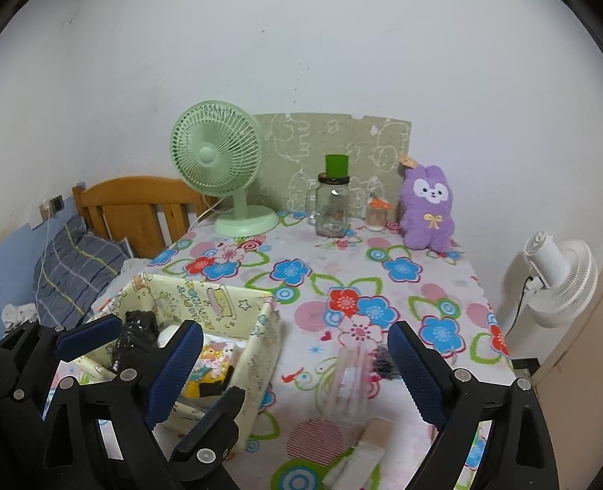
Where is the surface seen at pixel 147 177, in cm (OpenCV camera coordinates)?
(-55.7, -25.3, 74.9)

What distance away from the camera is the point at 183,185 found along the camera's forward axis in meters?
0.72

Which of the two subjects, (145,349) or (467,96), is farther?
(467,96)

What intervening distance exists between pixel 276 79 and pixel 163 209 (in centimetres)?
58.9

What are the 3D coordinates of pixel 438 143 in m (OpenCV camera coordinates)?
(0.354, -0.266, 0.527)

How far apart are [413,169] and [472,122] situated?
23.1 cm

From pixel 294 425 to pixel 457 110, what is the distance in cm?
72.2

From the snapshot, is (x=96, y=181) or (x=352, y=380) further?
(x=96, y=181)

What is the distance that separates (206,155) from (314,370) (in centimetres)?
42.4

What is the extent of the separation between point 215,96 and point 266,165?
0.893ft

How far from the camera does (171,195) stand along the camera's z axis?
747 millimetres

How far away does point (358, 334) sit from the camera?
0.32 m

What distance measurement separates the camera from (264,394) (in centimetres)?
24.0

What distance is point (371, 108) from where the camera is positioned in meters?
0.53

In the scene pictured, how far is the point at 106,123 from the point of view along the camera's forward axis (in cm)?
69.3

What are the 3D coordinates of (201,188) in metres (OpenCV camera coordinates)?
(-0.225, -0.130, 0.516)

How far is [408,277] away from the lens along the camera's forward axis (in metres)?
0.43

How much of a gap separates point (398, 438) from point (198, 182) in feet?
1.83

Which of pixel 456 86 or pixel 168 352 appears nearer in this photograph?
pixel 168 352

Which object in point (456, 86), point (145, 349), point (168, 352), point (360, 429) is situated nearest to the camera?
point (168, 352)

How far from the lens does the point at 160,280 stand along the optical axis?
0.899 feet

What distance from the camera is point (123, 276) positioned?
61.0 centimetres

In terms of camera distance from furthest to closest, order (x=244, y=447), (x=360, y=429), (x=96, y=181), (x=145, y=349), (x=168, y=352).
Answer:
(x=96, y=181)
(x=145, y=349)
(x=360, y=429)
(x=244, y=447)
(x=168, y=352)
